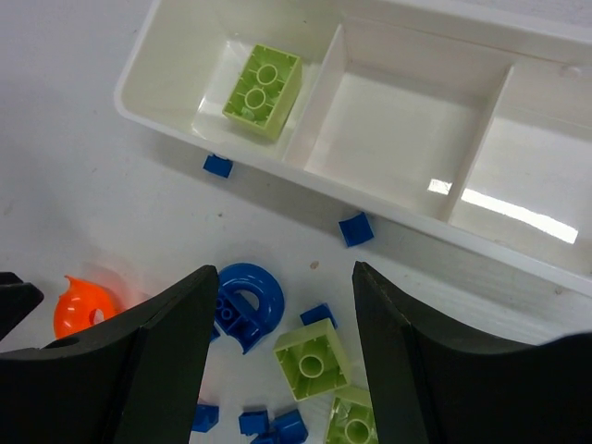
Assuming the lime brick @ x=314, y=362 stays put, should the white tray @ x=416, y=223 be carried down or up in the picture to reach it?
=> down
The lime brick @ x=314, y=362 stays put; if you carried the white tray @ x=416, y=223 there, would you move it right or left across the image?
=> left
